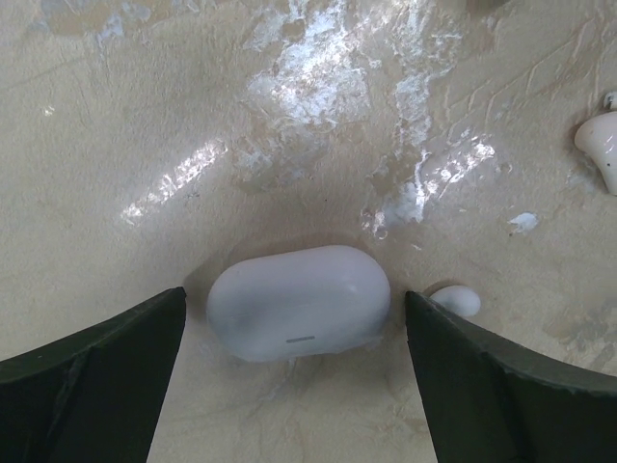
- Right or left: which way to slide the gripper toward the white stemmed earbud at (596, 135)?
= right
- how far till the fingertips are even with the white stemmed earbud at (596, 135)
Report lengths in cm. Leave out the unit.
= 2.6
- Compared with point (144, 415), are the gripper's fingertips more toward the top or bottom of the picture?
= top
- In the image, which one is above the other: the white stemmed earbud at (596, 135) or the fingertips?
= the white stemmed earbud at (596, 135)
